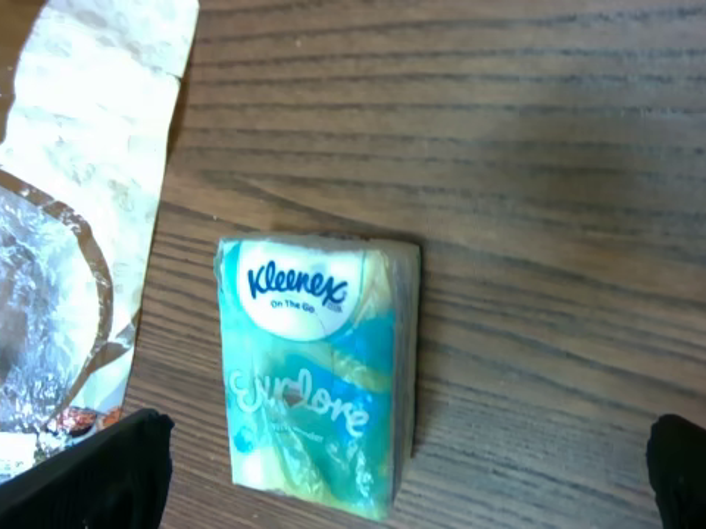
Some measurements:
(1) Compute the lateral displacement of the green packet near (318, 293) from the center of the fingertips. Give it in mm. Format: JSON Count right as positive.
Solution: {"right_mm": -26}
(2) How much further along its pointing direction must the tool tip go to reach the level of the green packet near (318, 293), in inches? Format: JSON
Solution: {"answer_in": 1.3}
